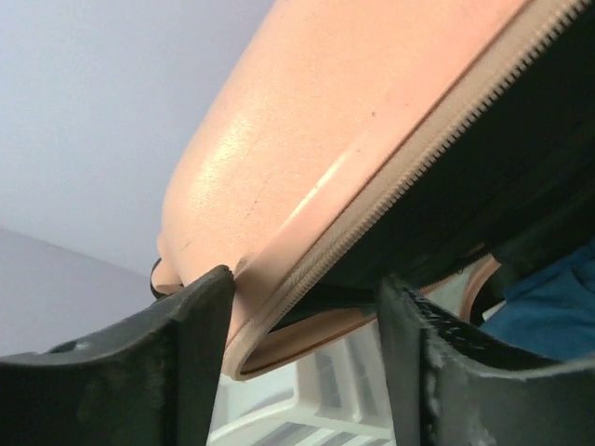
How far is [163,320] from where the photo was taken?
3.65 inches

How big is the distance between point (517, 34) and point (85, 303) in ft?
1.75

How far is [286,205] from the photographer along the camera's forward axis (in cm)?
14.1

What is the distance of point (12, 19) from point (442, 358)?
453 mm

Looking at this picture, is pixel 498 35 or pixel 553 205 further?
pixel 553 205

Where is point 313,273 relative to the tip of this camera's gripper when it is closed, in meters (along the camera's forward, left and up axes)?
(-0.011, -0.003, 0.001)

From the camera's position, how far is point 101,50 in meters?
0.39

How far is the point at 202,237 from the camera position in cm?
17.9

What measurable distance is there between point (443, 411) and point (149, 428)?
5.4 centimetres

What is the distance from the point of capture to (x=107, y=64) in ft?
1.30

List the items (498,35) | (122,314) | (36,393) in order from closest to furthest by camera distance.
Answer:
(36,393)
(498,35)
(122,314)

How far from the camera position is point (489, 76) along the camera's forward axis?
100 millimetres

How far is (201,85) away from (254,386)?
12.67 inches

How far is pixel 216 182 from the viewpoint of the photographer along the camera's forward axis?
17.6 cm

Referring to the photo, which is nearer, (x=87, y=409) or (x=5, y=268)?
(x=87, y=409)

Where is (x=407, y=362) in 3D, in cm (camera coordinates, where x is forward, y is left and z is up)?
(9.2, -2.6, -3.3)

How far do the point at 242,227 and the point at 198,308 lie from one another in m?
0.06

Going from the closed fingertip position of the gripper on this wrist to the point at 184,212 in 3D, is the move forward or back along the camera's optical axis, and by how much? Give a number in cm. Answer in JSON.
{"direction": "forward", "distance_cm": 4.1}

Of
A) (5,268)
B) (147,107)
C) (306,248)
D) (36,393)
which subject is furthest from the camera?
(5,268)

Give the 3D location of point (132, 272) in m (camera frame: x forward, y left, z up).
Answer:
(0.575, 0.230, -0.070)

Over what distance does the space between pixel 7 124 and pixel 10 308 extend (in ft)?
0.64

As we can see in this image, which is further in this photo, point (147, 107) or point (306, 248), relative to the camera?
point (147, 107)

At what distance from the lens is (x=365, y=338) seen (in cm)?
55.3

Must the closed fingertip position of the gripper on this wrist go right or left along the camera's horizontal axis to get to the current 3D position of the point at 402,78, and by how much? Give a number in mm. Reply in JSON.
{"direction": "right", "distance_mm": 27}

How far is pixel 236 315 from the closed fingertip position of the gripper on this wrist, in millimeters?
32

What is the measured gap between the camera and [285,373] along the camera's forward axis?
1.384ft

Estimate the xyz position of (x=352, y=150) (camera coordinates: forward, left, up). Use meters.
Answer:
(0.122, -0.017, 0.022)
